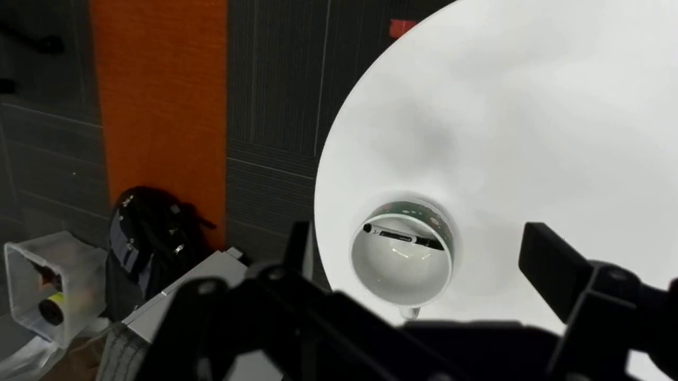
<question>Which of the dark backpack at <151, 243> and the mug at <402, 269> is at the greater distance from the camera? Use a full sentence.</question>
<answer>Comparing how far the dark backpack at <151, 243> and the mug at <402, 269> are from the camera, the farther is the dark backpack.</answer>
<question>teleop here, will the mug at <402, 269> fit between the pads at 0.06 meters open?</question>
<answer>no</answer>
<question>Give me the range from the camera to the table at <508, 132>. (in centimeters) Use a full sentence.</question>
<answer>The depth of the table at <508, 132> is 43.9 centimeters.</answer>
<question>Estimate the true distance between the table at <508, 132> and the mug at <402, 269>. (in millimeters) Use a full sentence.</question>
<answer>The table at <508, 132> and the mug at <402, 269> are 213 millimeters apart.</answer>
